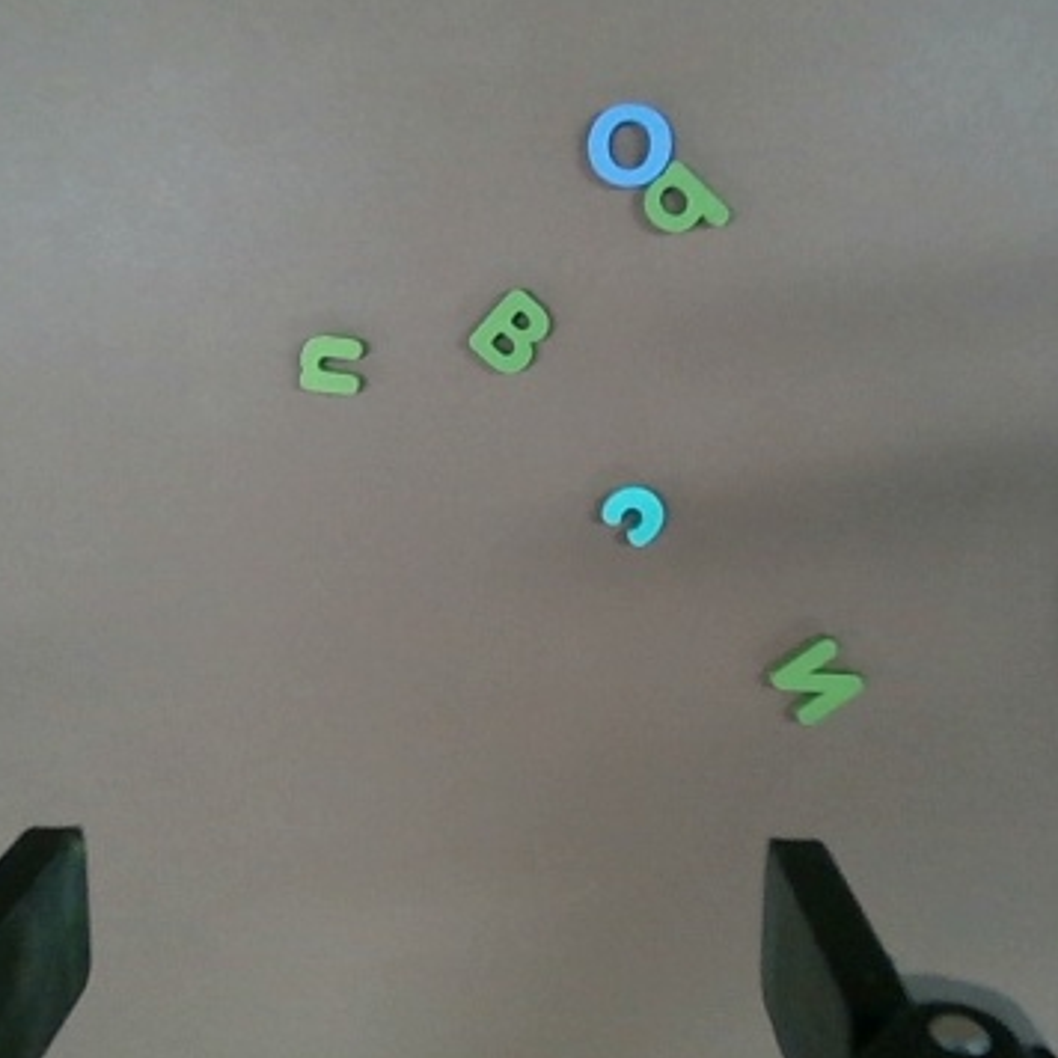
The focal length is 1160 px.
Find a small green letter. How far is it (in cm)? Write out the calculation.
Pixel: (506, 340)
Edge pixels: (487, 365), (539, 300)
Size in the image = sqrt((539 - 487)^2 + (365 - 300)^2) = 83 px
Physical size ≈ 3.4 cm
Distance = focal length * physical size / size in the image = 1160 * 3.4 / 83 = 47.5 cm
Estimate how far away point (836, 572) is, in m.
0.499
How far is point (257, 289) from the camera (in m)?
0.473
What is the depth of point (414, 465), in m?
0.487
